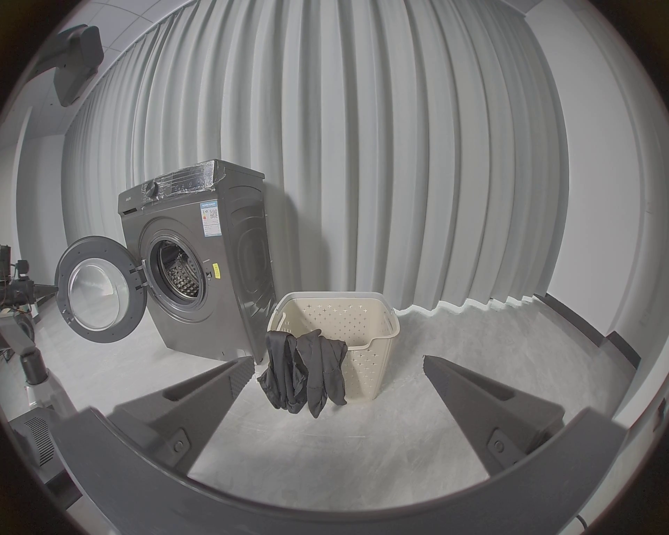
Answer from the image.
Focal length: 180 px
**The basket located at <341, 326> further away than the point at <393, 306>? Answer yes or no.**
no

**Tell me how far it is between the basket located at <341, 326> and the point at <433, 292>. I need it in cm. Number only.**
69.6

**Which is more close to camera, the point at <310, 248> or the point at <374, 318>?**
point at <374, 318>

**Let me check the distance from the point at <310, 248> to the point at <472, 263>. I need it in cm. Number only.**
102.0

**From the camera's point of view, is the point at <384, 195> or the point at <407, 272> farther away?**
point at <407, 272>

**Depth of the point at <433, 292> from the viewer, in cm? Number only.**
106.9

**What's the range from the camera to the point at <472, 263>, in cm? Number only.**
98.8

